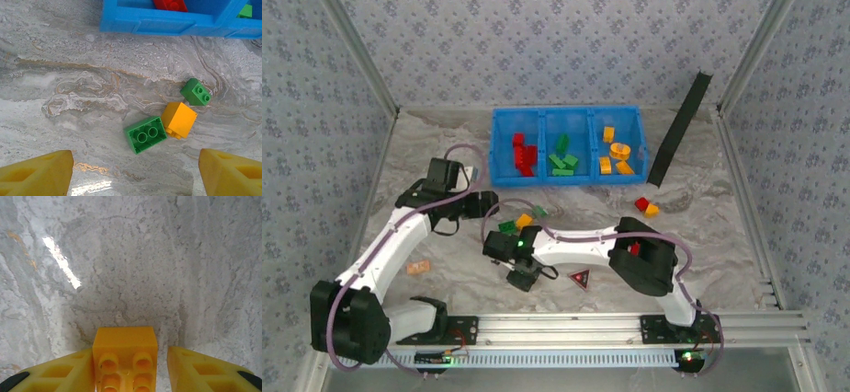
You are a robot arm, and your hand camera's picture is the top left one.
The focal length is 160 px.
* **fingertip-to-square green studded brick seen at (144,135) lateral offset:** 1.3 cm to the right.
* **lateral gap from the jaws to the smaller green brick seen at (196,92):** 8.5 cm to the right.
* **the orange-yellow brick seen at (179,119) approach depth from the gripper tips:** 10.8 cm.
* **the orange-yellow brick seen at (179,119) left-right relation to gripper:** Right.
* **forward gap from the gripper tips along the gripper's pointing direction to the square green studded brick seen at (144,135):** 9.6 cm.
